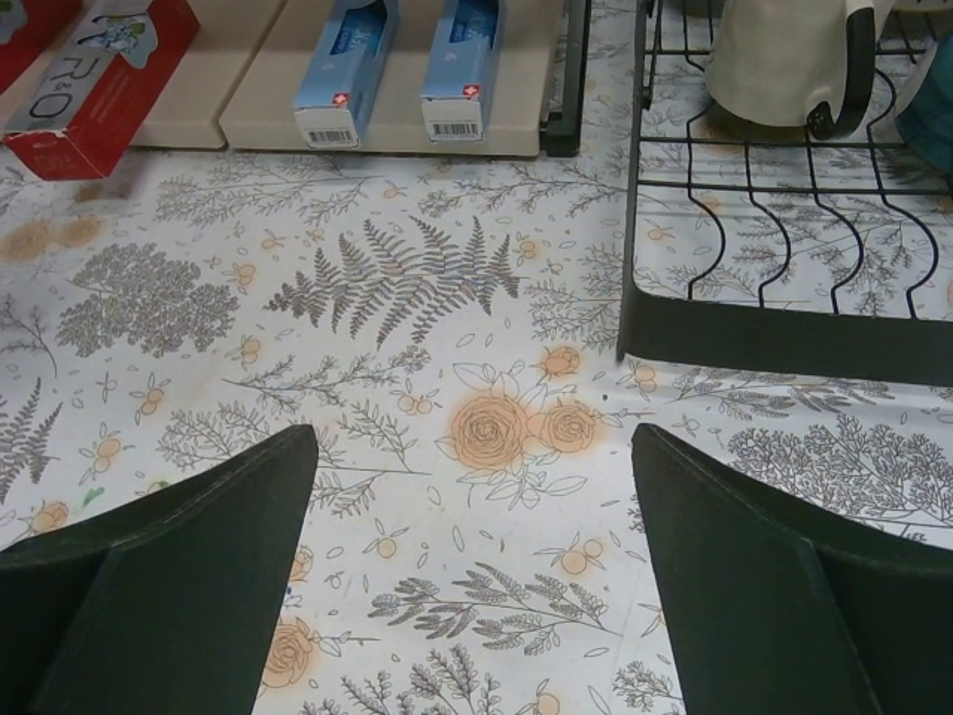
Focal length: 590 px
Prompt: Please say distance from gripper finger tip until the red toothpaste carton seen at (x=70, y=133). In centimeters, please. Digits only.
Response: 36.8

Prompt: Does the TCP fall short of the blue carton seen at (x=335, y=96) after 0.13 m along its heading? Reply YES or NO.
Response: YES

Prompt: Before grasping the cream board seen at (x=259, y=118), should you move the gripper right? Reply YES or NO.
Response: NO

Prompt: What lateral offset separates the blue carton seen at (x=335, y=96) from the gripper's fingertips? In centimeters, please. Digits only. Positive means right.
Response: -8.6

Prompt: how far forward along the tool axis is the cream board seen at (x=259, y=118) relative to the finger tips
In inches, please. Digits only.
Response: 12.3

